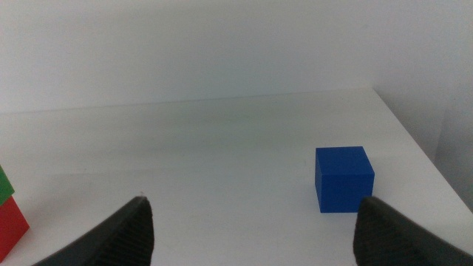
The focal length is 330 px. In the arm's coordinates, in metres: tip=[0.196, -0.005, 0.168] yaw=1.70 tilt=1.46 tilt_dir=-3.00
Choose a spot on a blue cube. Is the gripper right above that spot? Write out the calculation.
Blue cube: pixel (344, 178)
Where the gripper would land: below the picture
Error right in the picture ≈ 0.087 m
Error up in the picture ≈ 0.183 m
Picture right, in the arm's axes = (cos(yaw), sin(yaw)) = (cos(1.70), sin(1.70)) = (-0.129, 0.992)
Picture up, in the arm's axes = (-sin(yaw), cos(yaw)) = (-0.992, -0.129)
Move = error right × picture right + error up × picture up = 0.087 × (-0.129, 0.992) + 0.183 × (-0.992, -0.129) = (-0.193, 0.063) m
Target = tip + move = (0.196, -0.005) + (-0.193, 0.063) = (0.003, 0.058) m
Distance to move = √((-0.193)² + 0.063²) = 0.203 m
Lined up (within 0.02 m)? 0.203 ≥ 0.02, so no
